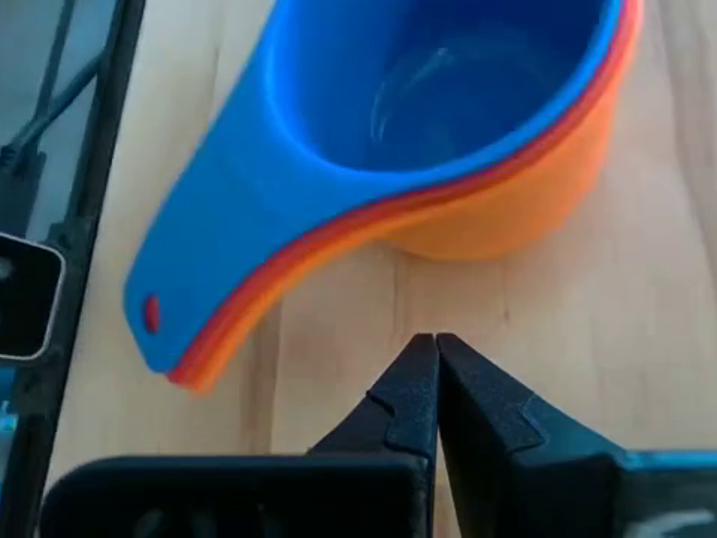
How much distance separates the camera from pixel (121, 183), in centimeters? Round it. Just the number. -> 22
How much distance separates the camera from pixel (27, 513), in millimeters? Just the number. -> 185
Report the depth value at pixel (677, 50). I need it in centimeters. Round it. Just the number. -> 13
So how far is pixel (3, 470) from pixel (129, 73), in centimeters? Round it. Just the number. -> 18
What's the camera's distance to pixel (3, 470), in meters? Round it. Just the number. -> 0.19
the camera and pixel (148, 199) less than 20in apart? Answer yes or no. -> Yes
